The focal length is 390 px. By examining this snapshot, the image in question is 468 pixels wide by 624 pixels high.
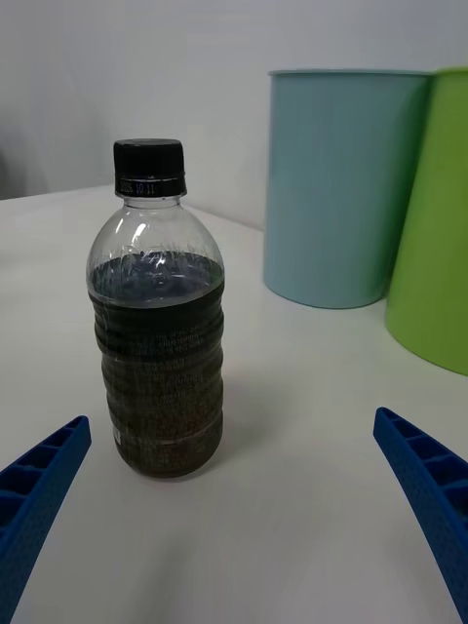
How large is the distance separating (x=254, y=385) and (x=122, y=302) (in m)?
0.165

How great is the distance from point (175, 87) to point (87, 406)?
2.079 feet

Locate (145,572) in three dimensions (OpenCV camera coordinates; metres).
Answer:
(-0.041, 0.125, 0.184)

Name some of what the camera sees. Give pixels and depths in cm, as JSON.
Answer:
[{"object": "lime green bin", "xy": [435, 224], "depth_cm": 29.9}, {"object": "small PET bottle", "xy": [157, 318], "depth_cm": 17.1}]

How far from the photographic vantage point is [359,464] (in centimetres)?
24.1

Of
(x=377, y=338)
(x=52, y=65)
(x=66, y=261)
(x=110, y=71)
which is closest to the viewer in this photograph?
(x=377, y=338)

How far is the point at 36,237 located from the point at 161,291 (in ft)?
1.721

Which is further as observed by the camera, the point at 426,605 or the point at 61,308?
the point at 61,308

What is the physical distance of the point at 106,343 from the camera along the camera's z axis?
186mm

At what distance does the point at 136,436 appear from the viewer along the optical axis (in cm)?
21.0

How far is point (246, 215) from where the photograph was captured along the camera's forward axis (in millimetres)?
669

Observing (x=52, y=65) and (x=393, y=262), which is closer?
(x=393, y=262)

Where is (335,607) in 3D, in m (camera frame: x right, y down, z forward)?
(0.048, 0.134, 0.172)

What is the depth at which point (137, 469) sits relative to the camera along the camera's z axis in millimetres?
227

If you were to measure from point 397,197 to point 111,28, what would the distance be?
74.9cm

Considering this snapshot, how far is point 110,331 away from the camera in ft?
0.590

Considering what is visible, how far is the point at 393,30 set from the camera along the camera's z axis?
0.409 metres

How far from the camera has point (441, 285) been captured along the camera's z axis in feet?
1.009
